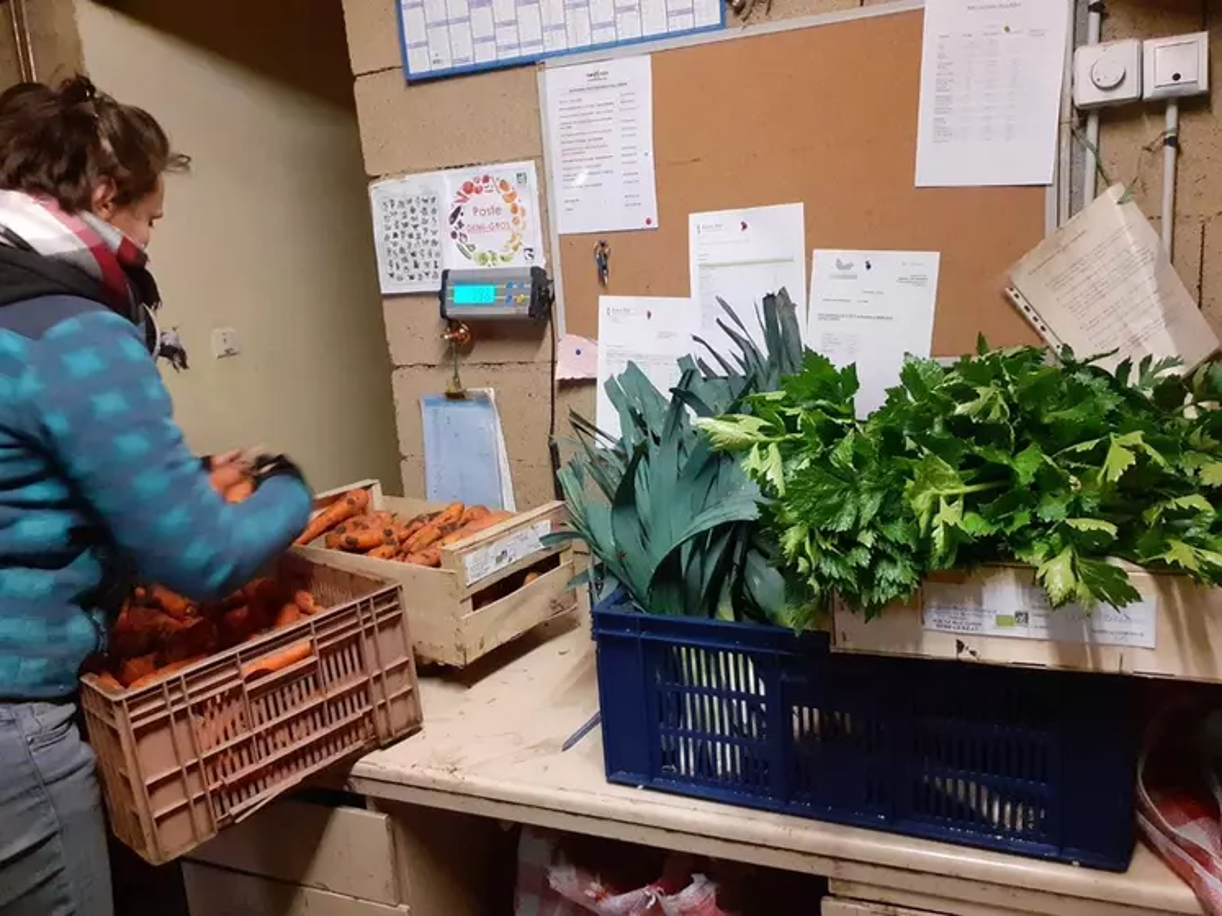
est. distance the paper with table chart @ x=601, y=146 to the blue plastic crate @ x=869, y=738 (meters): 1.10
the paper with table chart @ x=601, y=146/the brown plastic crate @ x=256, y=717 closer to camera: brown plastic crate
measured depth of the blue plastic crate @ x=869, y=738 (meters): 1.61
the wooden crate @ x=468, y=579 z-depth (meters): 2.01
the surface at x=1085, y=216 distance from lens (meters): 2.00
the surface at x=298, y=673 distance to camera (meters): 1.81
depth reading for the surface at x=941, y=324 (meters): 2.12
